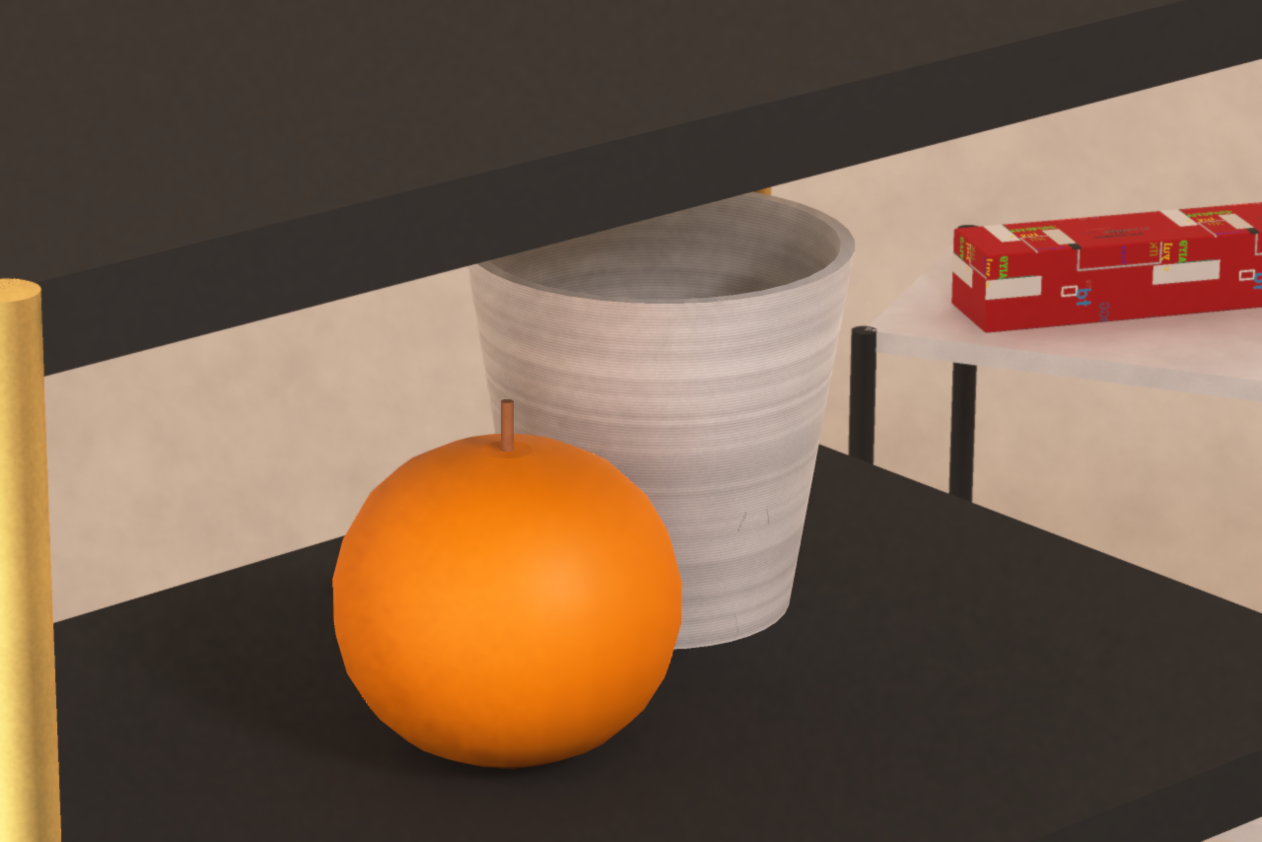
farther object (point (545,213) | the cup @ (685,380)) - The cup @ (685,380).
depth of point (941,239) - 339.6 cm.
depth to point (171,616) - 102.2 cm.
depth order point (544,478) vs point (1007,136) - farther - Point (1007,136).
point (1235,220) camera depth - 240.9 cm.
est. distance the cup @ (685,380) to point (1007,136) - 239.8 cm.
